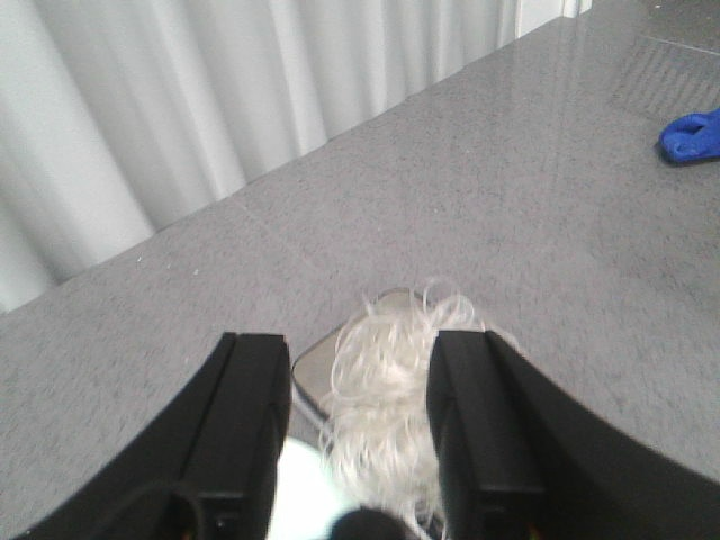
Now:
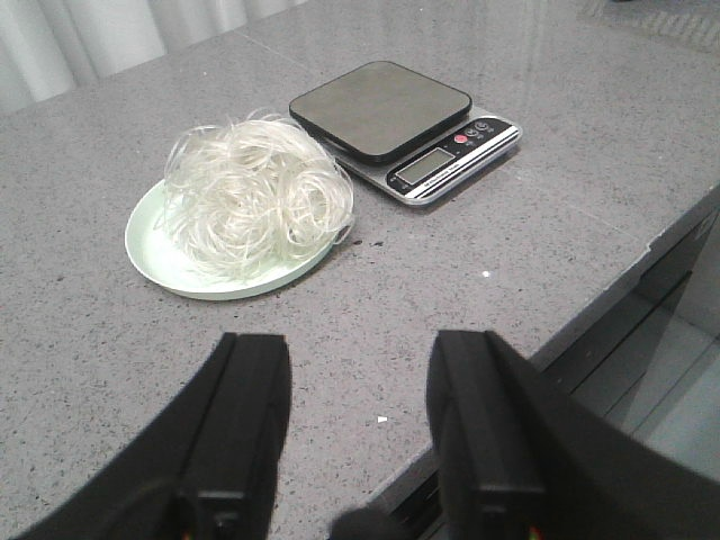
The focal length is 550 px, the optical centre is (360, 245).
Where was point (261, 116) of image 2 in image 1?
hidden
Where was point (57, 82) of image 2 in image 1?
[26, 289]
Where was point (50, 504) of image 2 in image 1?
out of view
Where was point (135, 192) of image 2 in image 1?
hidden
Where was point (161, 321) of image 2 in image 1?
out of view
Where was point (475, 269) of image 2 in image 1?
out of view
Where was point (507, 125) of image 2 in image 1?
hidden
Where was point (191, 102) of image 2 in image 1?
[179, 324]
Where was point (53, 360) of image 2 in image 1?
out of view
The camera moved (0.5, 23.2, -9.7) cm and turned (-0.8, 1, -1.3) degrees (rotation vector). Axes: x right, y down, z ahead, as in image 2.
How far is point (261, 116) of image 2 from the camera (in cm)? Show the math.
Match in image 1: hidden, so can't triangulate
Estimated depth ~ 60.4 cm
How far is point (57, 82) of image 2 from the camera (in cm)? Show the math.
Match in image 1: (26, 289)
Lens distortion: small
Without the rotation = (26, 289) rotated by (0.8, -1, 1.3) degrees = (12, 274)
Disparity in y = 274 - 82 = 192 px
Pixels from centre = 274 - 245 = 29 px
Depth = (focal length * move down - pixels from centre * move ahead) / disparity = (550 * 23.2 - 29 * (-9.7)) / 192 = (12760 - (-281.3)) / 192 = 13041.3 / 192 = 67.9 cm
